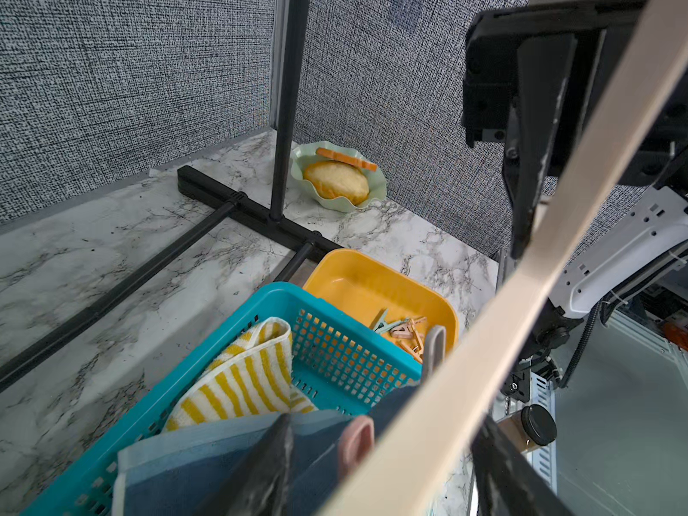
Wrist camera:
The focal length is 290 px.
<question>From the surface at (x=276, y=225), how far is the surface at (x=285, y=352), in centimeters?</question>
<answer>26.7</answer>
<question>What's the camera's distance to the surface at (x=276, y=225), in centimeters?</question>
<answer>53.4</answer>
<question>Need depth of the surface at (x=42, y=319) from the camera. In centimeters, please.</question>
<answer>37.5</answer>
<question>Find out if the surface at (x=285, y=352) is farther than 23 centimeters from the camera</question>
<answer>yep</answer>
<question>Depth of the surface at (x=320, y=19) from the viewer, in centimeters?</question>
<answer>66.9</answer>
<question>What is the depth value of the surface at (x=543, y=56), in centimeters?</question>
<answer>10.1</answer>
